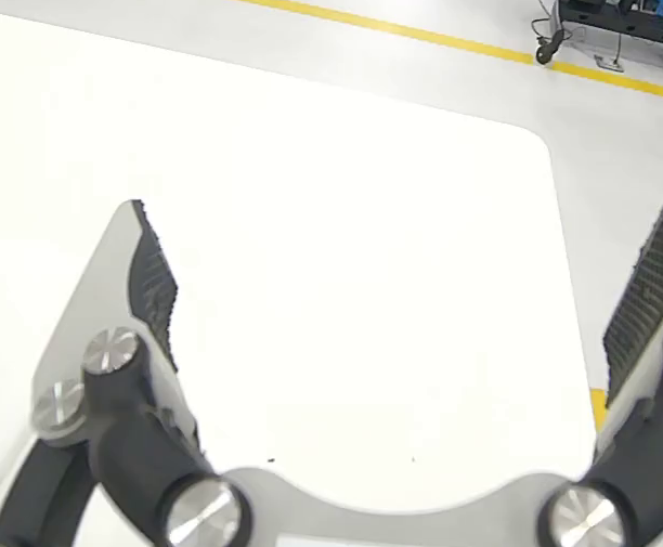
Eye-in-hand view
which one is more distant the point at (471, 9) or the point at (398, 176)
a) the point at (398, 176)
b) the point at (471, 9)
b
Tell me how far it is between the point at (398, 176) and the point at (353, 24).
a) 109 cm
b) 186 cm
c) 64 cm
b
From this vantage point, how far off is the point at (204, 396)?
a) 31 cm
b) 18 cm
a
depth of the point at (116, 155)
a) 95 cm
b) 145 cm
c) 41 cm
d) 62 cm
c
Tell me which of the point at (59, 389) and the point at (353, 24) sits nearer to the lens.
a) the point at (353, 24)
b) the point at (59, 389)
b
